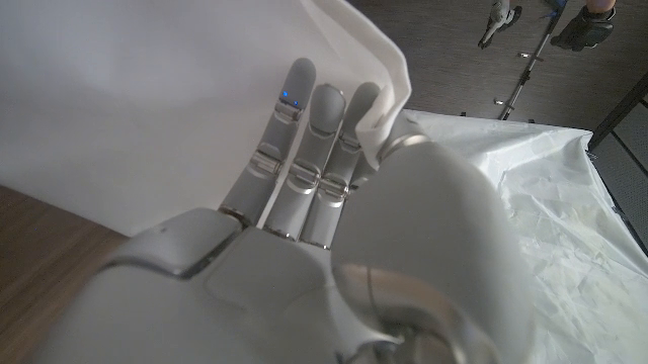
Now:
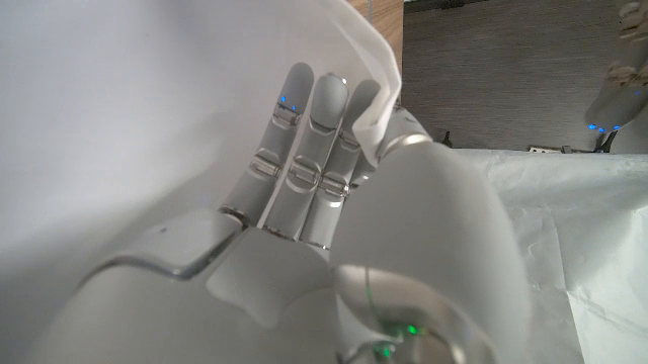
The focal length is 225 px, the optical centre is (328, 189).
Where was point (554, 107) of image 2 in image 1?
[472, 88]
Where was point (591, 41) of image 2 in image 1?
[502, 35]
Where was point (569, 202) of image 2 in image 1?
[452, 148]
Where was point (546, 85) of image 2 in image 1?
[468, 68]
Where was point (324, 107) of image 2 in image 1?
moved
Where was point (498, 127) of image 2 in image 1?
[430, 101]
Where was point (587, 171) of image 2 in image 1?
[470, 129]
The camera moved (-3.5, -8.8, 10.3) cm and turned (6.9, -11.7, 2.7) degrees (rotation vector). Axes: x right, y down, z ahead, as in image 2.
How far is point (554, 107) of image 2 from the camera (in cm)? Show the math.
In image 1: (472, 88)
Lens distortion: small, but non-square pixels can throw off triangulation
Depth ≈ 136.7 cm
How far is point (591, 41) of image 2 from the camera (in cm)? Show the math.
In image 1: (502, 35)
Lens distortion: small, but non-square pixels can throw off triangulation
Depth ≈ 118.4 cm
